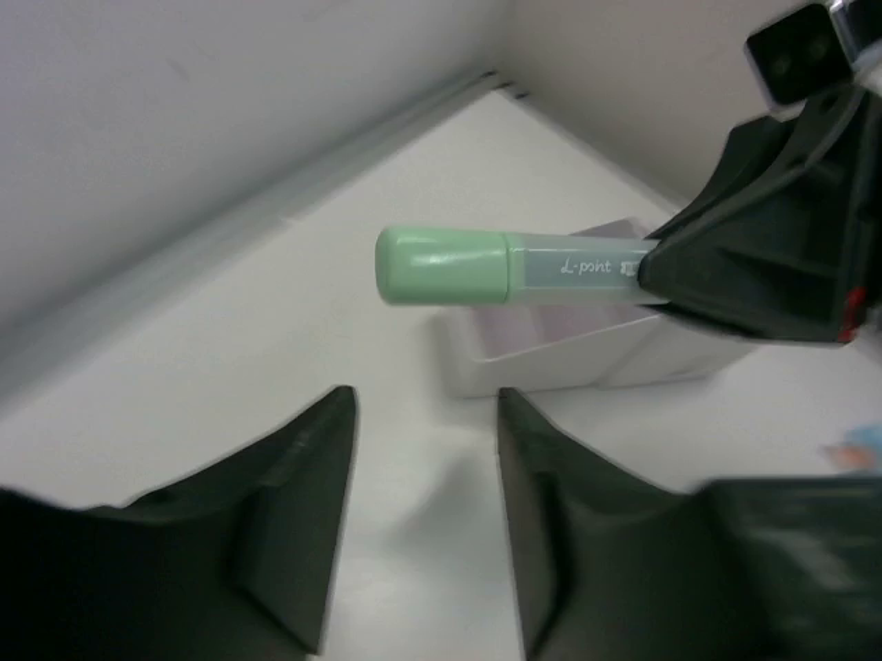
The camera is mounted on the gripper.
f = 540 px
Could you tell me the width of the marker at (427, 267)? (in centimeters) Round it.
about 2 centimeters
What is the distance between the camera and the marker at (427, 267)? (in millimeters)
about 157 millimeters
